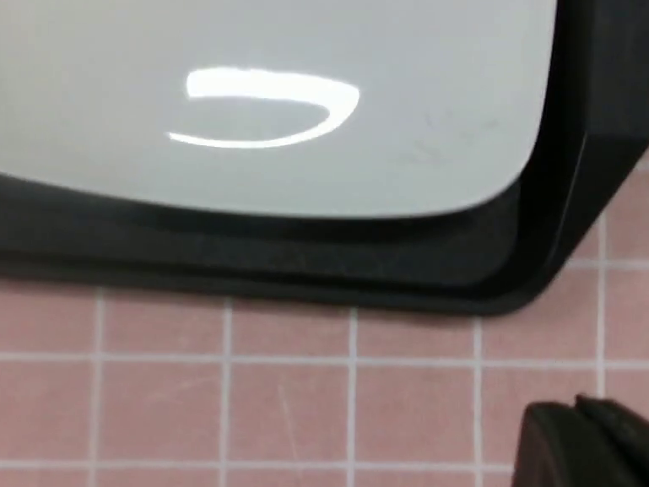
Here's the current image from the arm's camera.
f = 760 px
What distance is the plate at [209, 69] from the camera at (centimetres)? 28.7 centimetres
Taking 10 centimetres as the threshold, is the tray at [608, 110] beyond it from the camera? Yes
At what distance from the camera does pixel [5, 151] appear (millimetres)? 265 millimetres
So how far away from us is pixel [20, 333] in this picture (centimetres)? 28.0 centimetres
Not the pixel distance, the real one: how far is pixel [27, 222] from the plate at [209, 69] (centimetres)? 8.8 centimetres
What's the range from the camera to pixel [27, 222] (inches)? 11.0 inches
